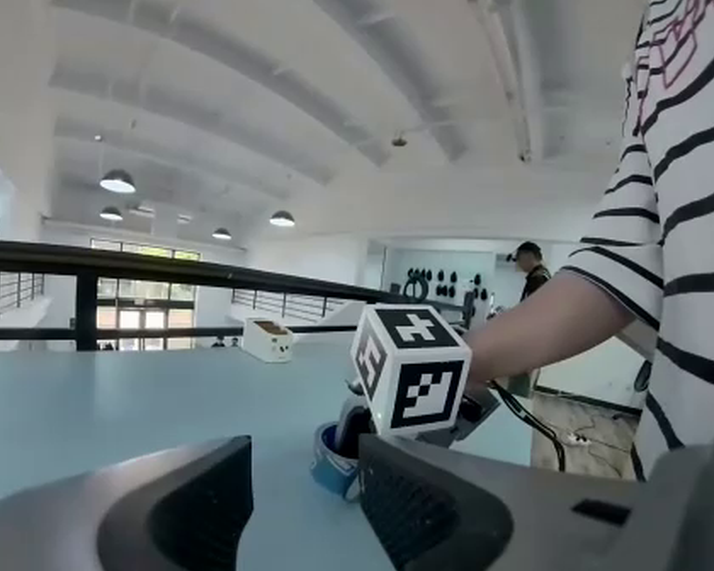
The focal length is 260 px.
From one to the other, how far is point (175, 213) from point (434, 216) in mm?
5727

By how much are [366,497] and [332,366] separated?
68.7 cm

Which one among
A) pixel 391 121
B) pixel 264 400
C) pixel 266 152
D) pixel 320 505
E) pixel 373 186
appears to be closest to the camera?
pixel 320 505

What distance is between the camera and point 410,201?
16.084 ft

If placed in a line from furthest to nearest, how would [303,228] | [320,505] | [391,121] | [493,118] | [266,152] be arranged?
[303,228] > [266,152] > [391,121] > [493,118] > [320,505]

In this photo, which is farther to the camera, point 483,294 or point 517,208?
point 483,294

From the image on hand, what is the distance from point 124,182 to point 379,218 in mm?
4429

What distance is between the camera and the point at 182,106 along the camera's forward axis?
3.107m

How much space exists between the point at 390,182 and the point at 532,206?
2.640 m

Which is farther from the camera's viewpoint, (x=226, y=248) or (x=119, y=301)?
(x=226, y=248)

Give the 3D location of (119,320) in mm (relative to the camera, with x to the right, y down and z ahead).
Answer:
(-5197, 664, 4196)

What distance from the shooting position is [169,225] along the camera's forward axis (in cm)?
518.8

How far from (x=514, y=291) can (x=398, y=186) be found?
9.797ft

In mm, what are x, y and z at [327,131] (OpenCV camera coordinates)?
(-449, -2724, 4222)

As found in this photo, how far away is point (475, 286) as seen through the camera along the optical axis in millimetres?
5149

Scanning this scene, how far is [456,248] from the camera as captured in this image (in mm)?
5320

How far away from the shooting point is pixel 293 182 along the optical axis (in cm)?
593.9

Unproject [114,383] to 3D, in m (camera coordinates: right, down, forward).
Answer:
(-0.446, 0.176, 0.328)

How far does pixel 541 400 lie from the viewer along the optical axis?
299.6cm

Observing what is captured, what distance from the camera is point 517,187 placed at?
12.919ft

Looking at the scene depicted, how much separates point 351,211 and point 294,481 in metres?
5.630

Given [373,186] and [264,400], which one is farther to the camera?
[373,186]

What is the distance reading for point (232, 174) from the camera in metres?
5.021
